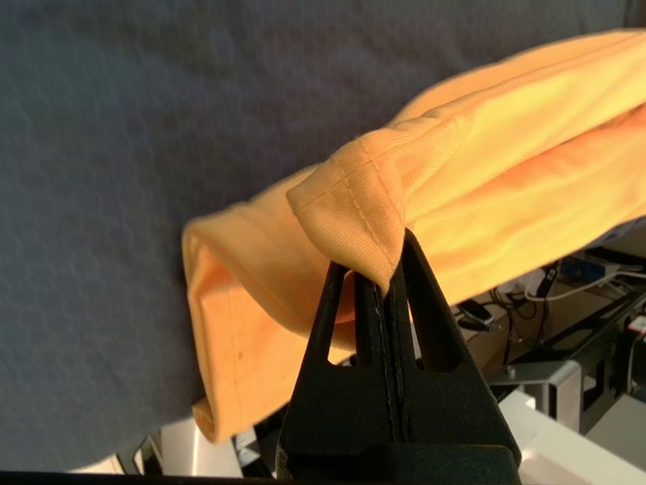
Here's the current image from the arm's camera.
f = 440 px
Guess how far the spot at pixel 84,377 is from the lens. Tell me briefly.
The camera is 168 mm from the spot at pixel 84,377.

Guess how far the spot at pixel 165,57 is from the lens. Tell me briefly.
The camera is 150 mm from the spot at pixel 165,57.

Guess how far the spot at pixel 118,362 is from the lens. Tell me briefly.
The camera is 172 mm from the spot at pixel 118,362.

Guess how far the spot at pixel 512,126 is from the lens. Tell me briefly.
The camera is 180 mm from the spot at pixel 512,126.

